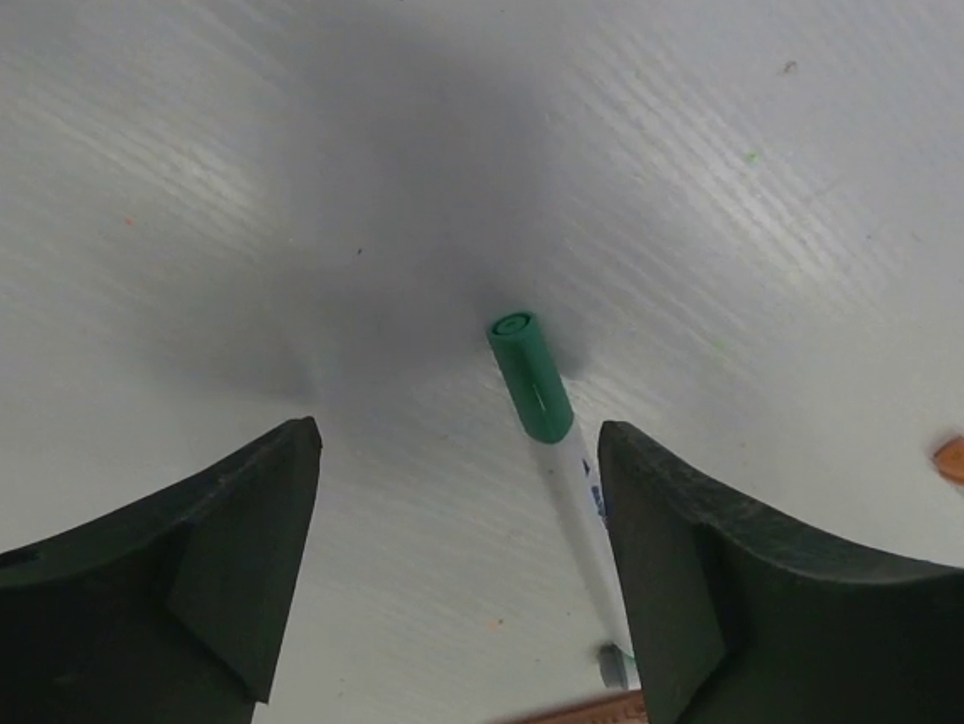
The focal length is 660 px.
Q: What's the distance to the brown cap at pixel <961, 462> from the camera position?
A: 17.6 cm.
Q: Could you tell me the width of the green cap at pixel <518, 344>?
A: 1.2 cm.
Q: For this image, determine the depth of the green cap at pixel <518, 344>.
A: 14.8 cm.
